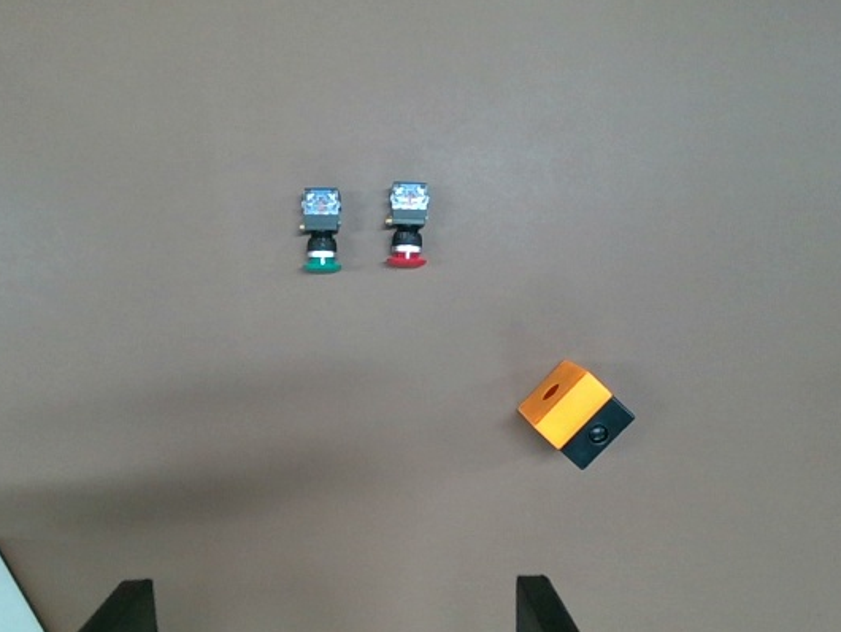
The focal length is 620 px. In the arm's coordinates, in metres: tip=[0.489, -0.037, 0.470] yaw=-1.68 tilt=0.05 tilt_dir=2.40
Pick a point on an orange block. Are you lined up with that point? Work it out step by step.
Orange block: pixel (572, 394)
Spot straight below the gripper: (374, 350)
Gap right in the image: about 0.183 m
Gap up in the image: about -0.032 m
Image right, in the arm's axes = (cos(yaw), sin(yaw)) = (cos(-1.68), sin(-1.68)) = (-0.109, -0.994)
Image up, in the arm's axes = (-sin(yaw), cos(yaw)) = (0.994, -0.109)
Move = gap right * image right + gap up * image up = 0.183 * (-0.109, -0.994) + (-0.032) * (0.994, -0.109) = (-0.052, -0.178) m
New position = tip + move = (0.489, -0.037) + (-0.052, -0.178) = (0.437, -0.215) m
Distance to move = sqrt((-0.052)^2 + (-0.178)^2) = 0.185 m
Lined up (within 0.02 m)? 0.185 >= 0.02, so no
